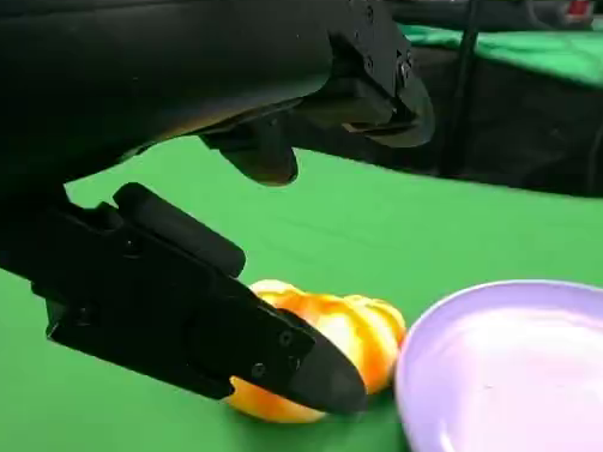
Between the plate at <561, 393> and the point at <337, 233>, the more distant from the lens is the point at <337, 233>.
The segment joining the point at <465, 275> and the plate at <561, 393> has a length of 11.6 cm.
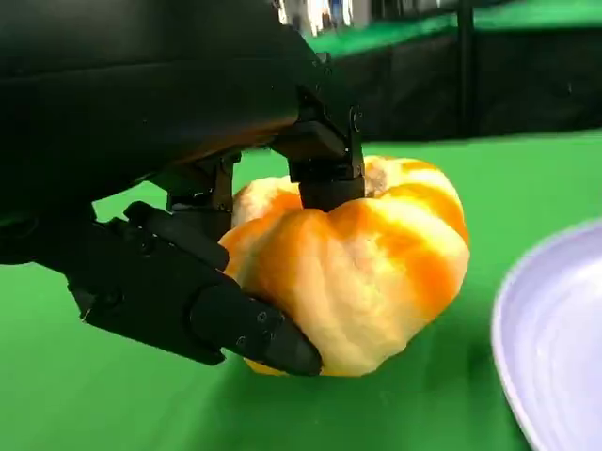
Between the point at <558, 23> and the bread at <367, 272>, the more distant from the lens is the point at <558, 23>.
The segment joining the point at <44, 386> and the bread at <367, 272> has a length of 18.4 cm.
